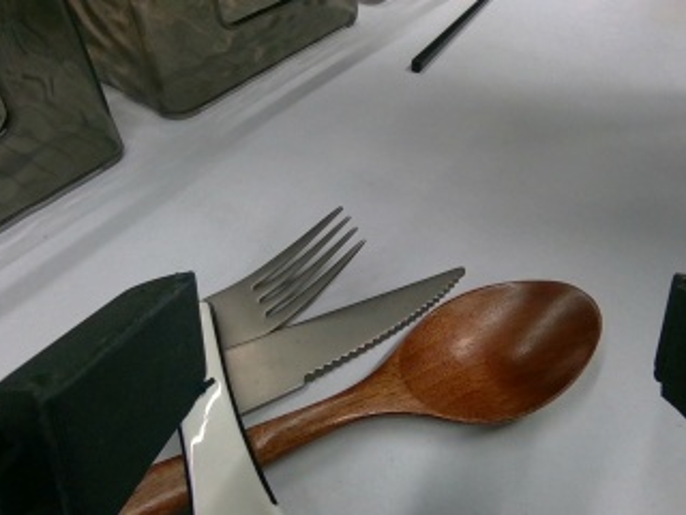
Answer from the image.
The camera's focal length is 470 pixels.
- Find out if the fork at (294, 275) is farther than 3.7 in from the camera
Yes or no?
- yes
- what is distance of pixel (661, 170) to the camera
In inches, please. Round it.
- Approximately 8 in.
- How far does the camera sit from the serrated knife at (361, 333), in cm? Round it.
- About 15 cm from the camera.
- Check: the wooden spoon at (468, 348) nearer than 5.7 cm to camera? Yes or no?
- no
